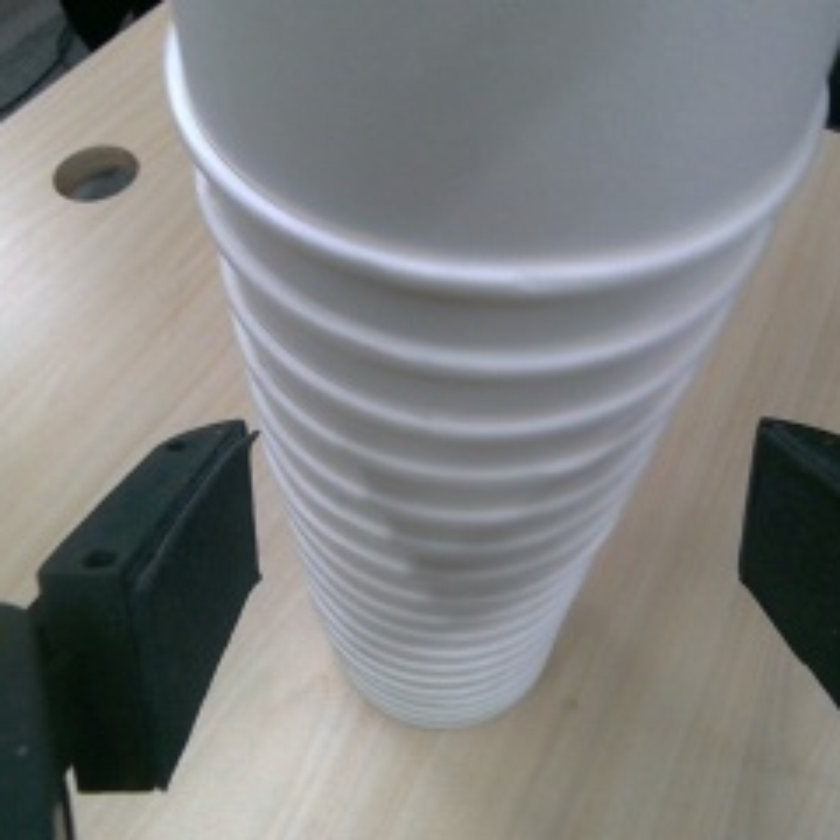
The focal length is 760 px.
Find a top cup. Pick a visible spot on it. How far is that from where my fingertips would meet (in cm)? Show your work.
Where the fingertips would meet: pixel (496, 464), depth ~ 11.2 cm
Top cup: pixel (516, 131), depth ~ 7.8 cm
Ahead = object depth - fingertip depth = 7.8 - 11.2 = -3.4 cm
Right of the fingertips ~ -0.1 cm
Down from the fingertips ~ -3.6 cm
Straight-line distance = sqrt(ahead**2 + right**2 + down**2) = sqrt((-3.4)**2 + (-0.1)**2 + (-3.6)**2) = 5.0 cm
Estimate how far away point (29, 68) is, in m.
1.556
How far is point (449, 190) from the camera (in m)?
0.084
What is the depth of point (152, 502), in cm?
7.9
